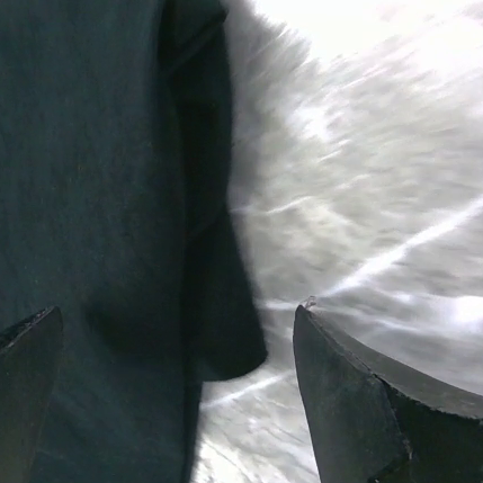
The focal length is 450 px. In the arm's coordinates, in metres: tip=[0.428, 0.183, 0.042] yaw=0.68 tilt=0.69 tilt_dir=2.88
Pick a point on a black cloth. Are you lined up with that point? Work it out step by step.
Black cloth: pixel (26, 148)
Spot straight below the gripper: (191, 305)
Gap right in the image ≈ -0.067 m
Gap up in the image ≈ 0.053 m
Image right, in the arm's axes = (cos(yaw), sin(yaw)) = (cos(0.68), sin(0.68)) = (0.778, 0.629)
Image up, in the arm's axes = (-sin(yaw), cos(yaw)) = (-0.629, 0.778)
Move = gap right × image right + gap up × image up = -0.067 × (0.778, 0.629) + 0.053 × (-0.629, 0.778) = (-0.085, -0.001) m
Target = tip + move = (0.428, 0.183) + (-0.085, -0.001) = (0.343, 0.182) m
Distance to move = √((-0.085)² + (-0.001)²) = 0.085 m
Lined up (within 0.02 m)? 0.085 ≥ 0.02, so no
